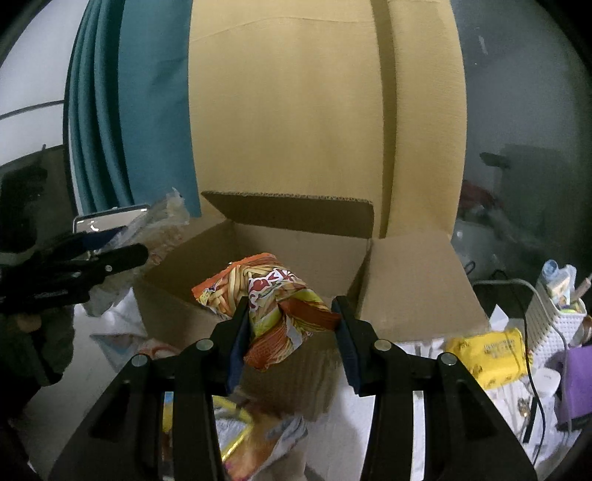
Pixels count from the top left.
Q: How far are point (427, 78) and the orange bag at (274, 296) from each other?
A: 11.2 inches
Q: Distance of point (100, 300) from the lens?
A: 12.5 inches
Q: How far does the open box at (296, 251) sit from point (365, 107)?
A: 10.6 inches
Q: If you measured from the camera, would the orange bag at (274, 296) or point (405, 244) be closer?
A: the orange bag at (274, 296)
